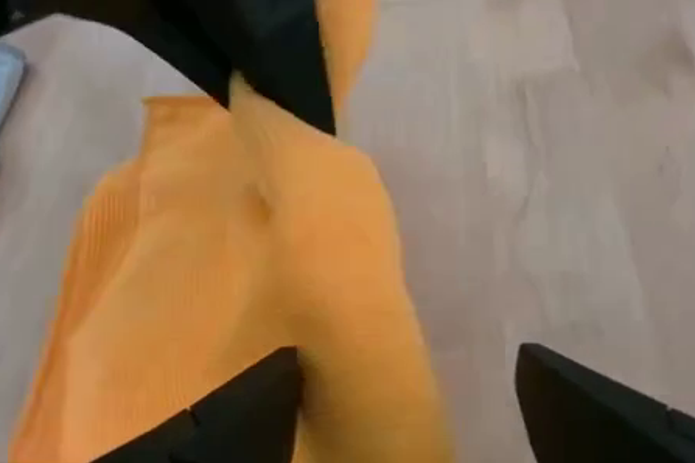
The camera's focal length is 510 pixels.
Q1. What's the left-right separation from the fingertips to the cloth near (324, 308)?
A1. left by 0.7in

